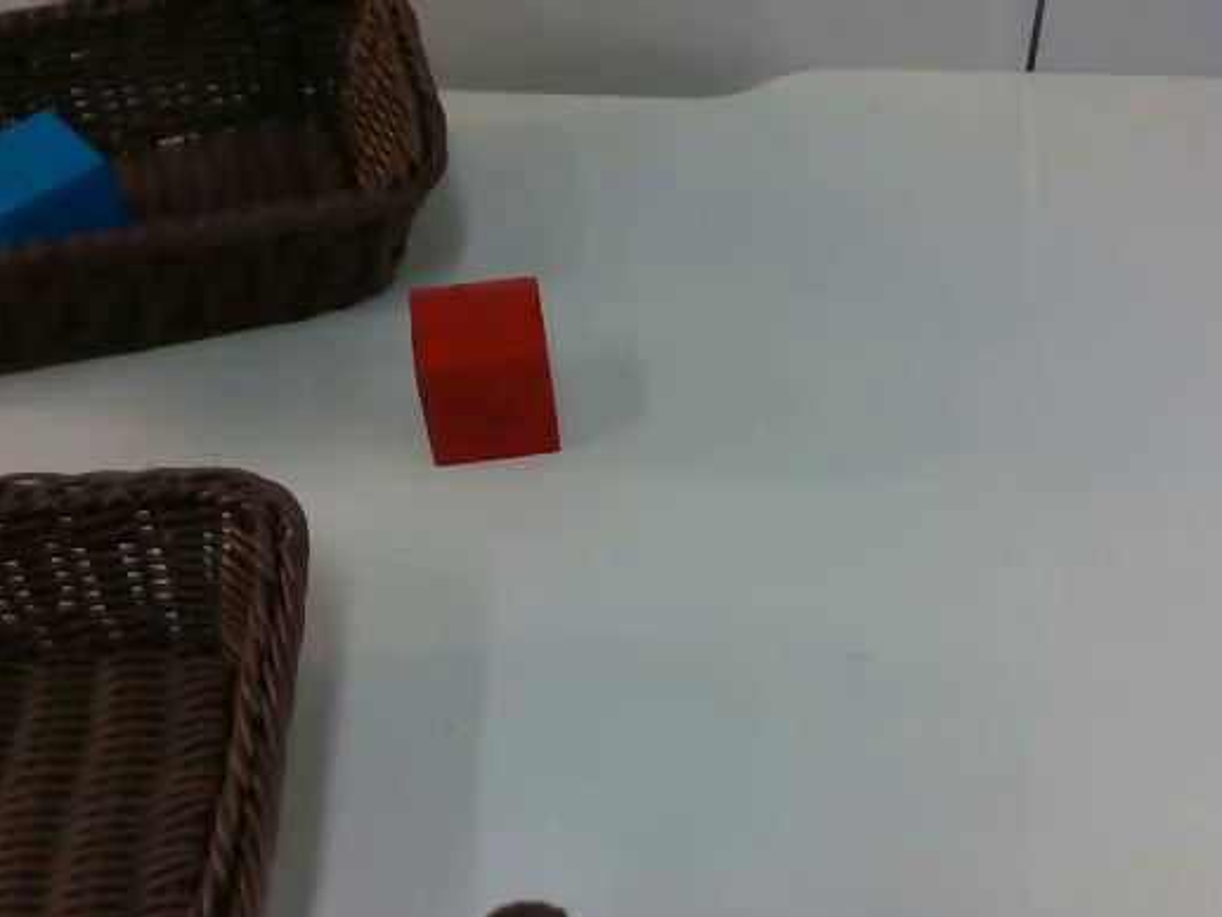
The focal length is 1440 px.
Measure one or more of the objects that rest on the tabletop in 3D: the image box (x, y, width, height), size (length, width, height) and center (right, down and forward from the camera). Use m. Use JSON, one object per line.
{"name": "red cube", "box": [411, 279, 149, 187], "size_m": [0.048, 0.047, 0.049], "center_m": [-0.047, -0.030, 0.560]}

